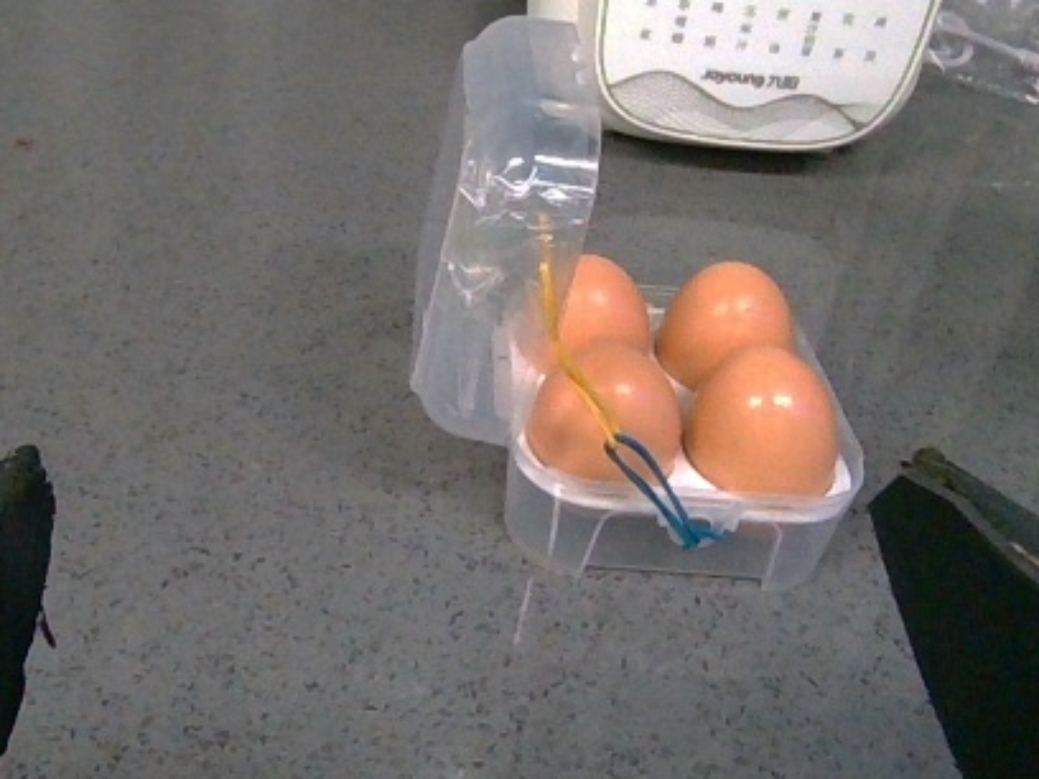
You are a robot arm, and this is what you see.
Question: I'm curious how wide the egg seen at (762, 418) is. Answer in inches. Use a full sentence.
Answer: A gripper closing on the egg seen at (762, 418) needs an opening of about 1.5 in.

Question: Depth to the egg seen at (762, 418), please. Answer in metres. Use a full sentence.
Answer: The distance from the camera to the egg seen at (762, 418) is 0.274 m.

